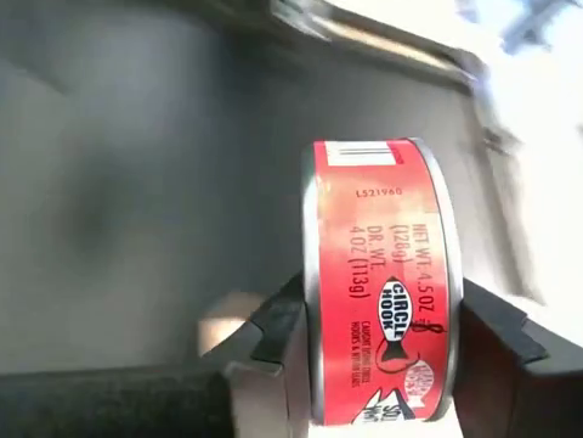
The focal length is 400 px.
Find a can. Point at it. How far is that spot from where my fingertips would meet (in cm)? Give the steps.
Where the fingertips would meet: pixel (381, 288), depth ~ 10.9 cm
Can: pixel (381, 275), depth ~ 8.1 cm
Forward = object depth - fingertip depth = 8.1 - 10.9 = -2.8 cm
Right of the fingertips ~ -0.3 cm
Down from the fingertips ~ -0.7 cm
Straight-line distance = sqrt(forward**2 + right**2 + down**2) = sqrt((-2.8)**2 + (-0.3)**2 + (-0.7)**2) = 2.9 cm
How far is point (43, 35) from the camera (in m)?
0.370
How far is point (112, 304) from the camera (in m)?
0.320
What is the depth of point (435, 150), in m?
0.571
